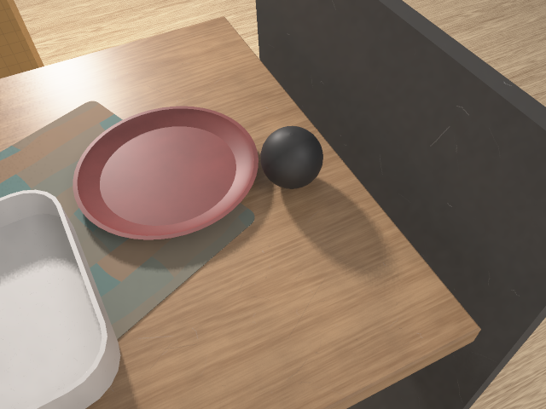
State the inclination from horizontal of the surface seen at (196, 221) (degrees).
26
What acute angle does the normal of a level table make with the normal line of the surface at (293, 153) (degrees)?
39
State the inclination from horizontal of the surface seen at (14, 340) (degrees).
0
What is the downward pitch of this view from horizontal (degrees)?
50
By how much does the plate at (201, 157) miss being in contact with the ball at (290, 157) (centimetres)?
0.8
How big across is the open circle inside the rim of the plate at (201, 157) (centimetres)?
19.5
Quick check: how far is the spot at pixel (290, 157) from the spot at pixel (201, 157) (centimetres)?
12.8
